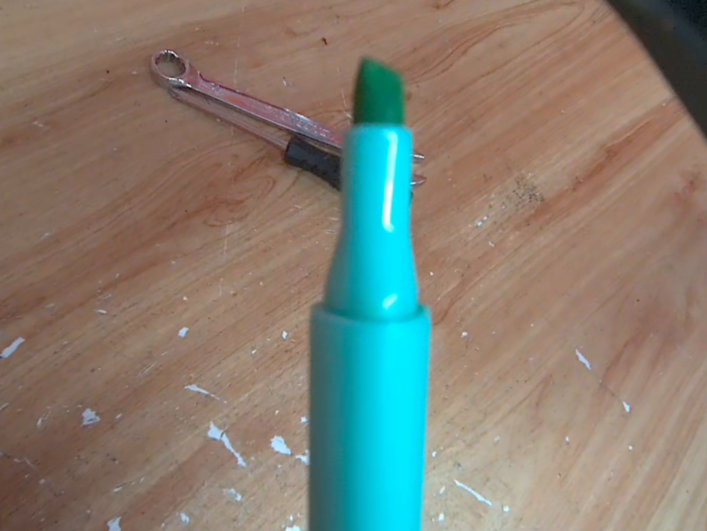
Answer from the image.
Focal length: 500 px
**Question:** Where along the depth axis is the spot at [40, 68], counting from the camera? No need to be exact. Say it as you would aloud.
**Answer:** Two hundred seventy-three millimetres.

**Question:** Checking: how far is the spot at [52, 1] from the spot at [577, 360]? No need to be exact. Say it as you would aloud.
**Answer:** Three hundred fifty-four millimetres.

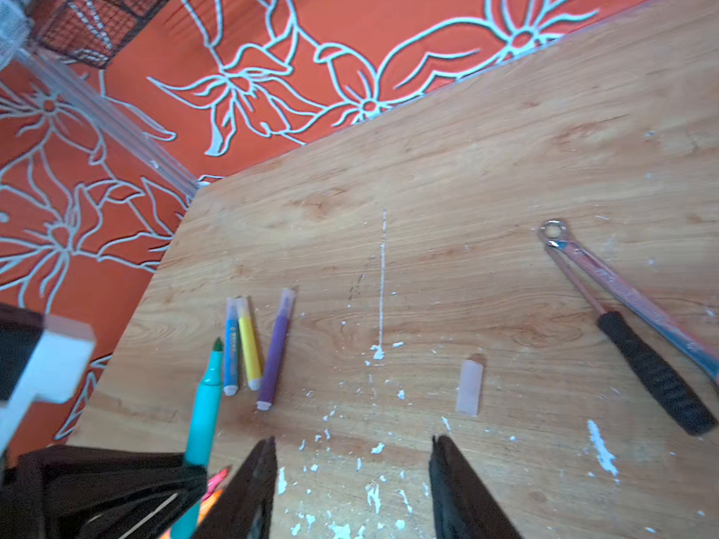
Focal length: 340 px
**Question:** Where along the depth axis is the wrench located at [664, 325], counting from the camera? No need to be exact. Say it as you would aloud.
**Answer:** Two hundred twenty millimetres.

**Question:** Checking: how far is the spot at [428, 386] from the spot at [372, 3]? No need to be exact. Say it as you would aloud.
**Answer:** Four hundred fifty-one millimetres.

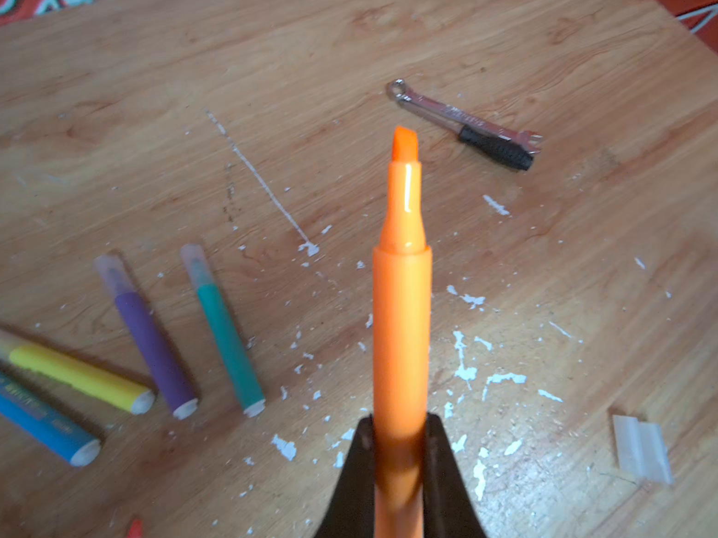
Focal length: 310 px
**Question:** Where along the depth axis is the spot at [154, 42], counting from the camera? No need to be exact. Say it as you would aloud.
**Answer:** Three hundred forty-six millimetres.

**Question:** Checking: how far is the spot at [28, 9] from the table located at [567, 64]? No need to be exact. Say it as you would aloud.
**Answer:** Six hundred four millimetres.

